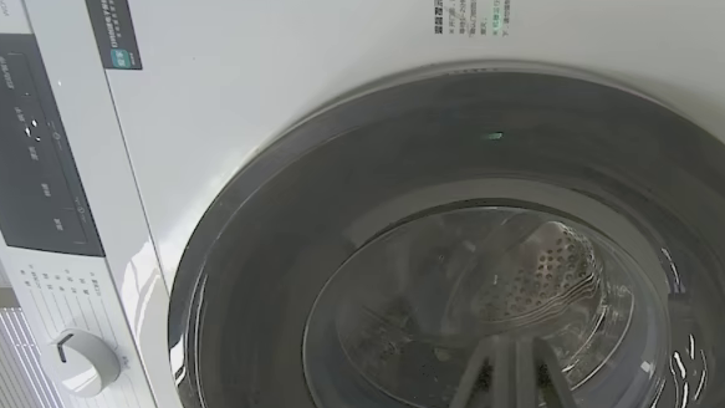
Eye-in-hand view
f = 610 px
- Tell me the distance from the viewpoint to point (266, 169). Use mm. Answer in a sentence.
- From where the picture was taken, point (266, 169) is about 391 millimetres away.
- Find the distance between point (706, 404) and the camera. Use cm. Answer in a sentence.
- From where the picture was taken, point (706, 404) is about 45 centimetres away.
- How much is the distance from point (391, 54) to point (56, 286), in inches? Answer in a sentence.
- Point (391, 54) and point (56, 286) are 12 inches apart.
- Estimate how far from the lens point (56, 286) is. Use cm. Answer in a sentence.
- Looking through the camera, point (56, 286) is about 52 centimetres away.
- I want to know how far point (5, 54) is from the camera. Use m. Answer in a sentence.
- Point (5, 54) is at a depth of 0.45 metres.
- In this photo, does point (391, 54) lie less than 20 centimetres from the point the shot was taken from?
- nope
